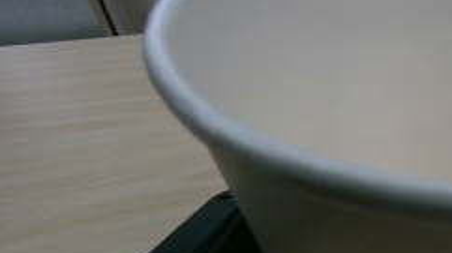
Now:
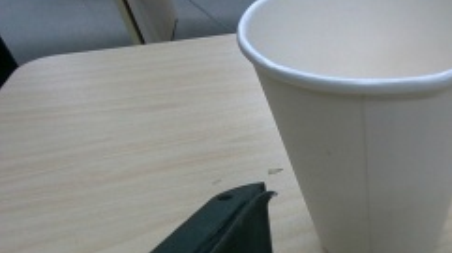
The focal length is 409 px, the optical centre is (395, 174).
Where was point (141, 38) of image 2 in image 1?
[113, 29]
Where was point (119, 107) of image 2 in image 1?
[38, 124]
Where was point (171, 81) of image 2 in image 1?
[117, 88]
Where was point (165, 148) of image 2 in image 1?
[96, 189]
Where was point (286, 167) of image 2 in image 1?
hidden
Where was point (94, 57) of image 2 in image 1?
[17, 53]
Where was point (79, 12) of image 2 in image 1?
out of view
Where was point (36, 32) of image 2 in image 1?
out of view
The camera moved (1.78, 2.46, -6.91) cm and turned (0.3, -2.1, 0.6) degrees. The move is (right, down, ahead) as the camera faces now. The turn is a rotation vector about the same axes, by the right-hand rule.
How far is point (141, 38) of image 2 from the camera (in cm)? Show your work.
In image 1: (113, 29)
Lens distortion: small
Without the rotation = (113, 29) rotated by (-0.3, 2.1, -0.6) degrees = (134, 38)
Parallax in x = 134 - 141 = -7 px, too small to triangulate
Depth ≈ 147.5 cm
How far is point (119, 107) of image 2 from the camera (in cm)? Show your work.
In image 1: (38, 124)
Lens distortion: small
Without the rotation = (38, 124) rotated by (-0.3, 2.1, -0.6) degrees = (63, 131)
Parallax in x = 63 - 119 = -56 px
Pixels from centre = 63 - 395 = -332 px
Depth = (focal length * move right - pixels from centre * move ahead) / parallax = (409 * 1.78 - (-332) * (-6.91)) / (-56) = (728.02 - 2294.12) / (-56) = -1566.1 / (-56) = 28.0 cm
